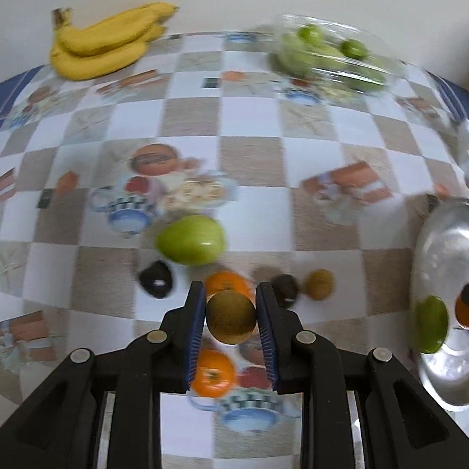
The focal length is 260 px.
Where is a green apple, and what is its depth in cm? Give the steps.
Location: (191, 239)
Edge pixels: (154, 245), (225, 236)
Apparent span = √((225 - 154)² + (245 - 236)²) = 72 px
Physical span ≈ 5.4 cm
Distance from the camera = focal length × physical span / apparent span = 260 × 5.4 / 72 = 19.5 cm
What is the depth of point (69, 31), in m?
0.252
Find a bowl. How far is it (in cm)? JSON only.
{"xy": [447, 244], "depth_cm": 20.6}
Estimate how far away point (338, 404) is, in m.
0.045
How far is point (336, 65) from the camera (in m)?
0.259
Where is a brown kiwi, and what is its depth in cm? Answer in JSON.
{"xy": [231, 317], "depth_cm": 10.2}
